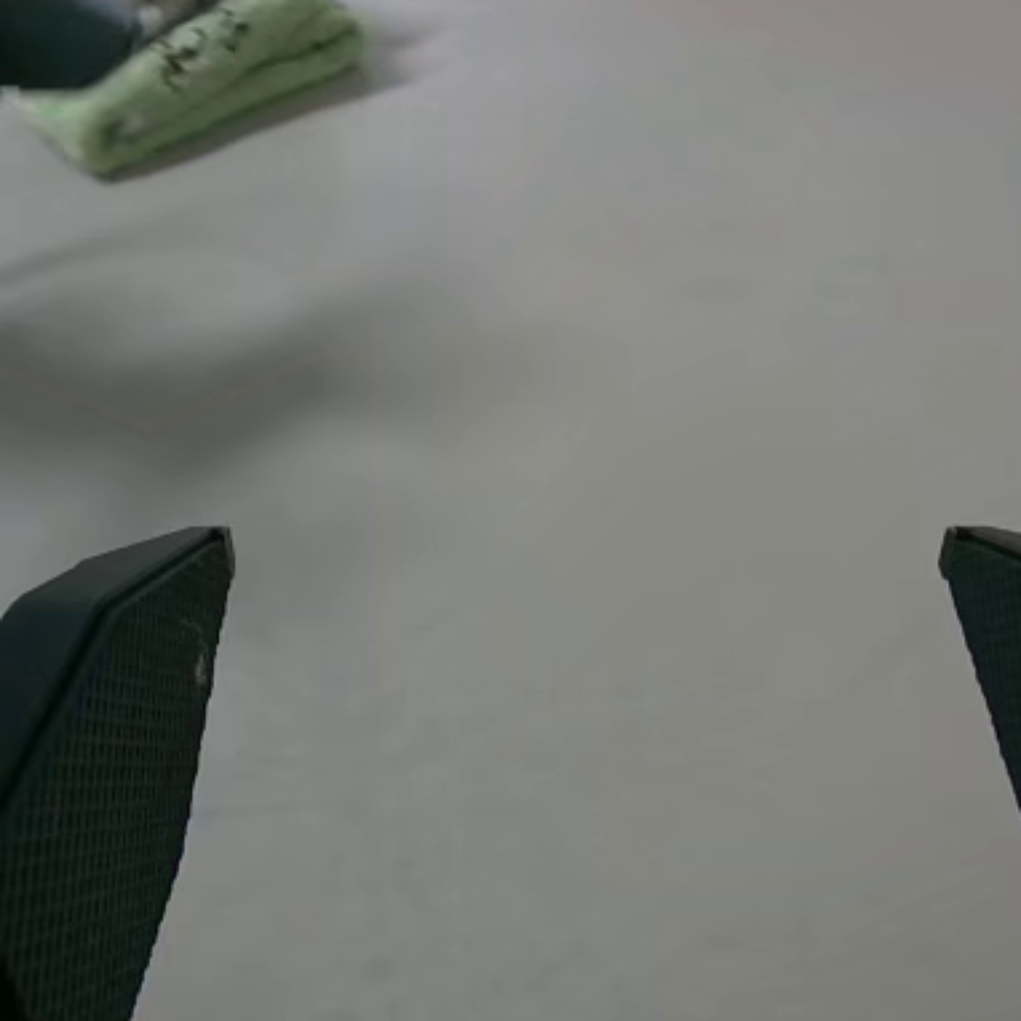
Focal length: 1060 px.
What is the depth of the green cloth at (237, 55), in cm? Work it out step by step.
Actual size: about 14.1 cm
Edge pixels: (57, 145), (337, 6)
Size in the image = sqrt((337 - 57)^2 + (145 - 6)^2) = 313 px
Distance = focal length * actual size / size in the image = 1060 * 14.1 / 313 = 47.8 cm
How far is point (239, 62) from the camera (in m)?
0.46
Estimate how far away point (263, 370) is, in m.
0.32
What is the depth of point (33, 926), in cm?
6.1
